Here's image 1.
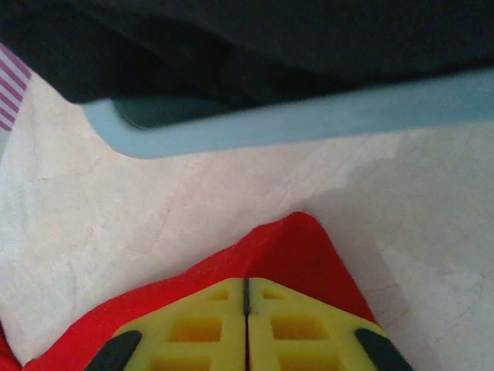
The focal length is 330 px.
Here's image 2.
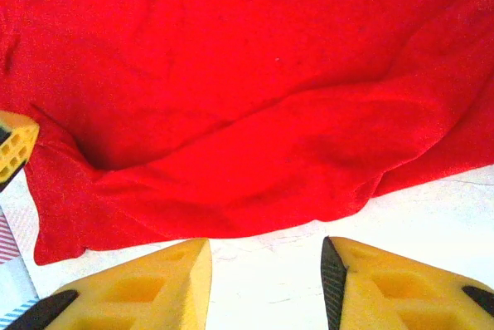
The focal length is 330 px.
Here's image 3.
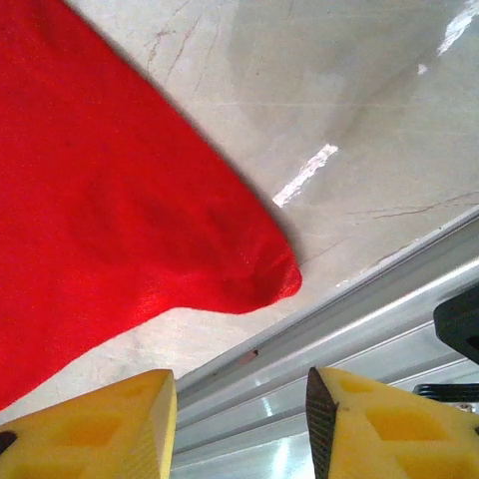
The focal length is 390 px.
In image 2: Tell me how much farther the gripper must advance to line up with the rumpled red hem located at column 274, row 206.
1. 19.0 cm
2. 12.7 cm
2
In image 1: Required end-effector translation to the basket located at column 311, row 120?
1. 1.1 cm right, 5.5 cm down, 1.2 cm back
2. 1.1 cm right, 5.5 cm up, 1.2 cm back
2
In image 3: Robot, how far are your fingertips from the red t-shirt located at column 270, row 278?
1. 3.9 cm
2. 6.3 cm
2
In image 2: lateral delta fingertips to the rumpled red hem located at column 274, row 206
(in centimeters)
0.7 cm right
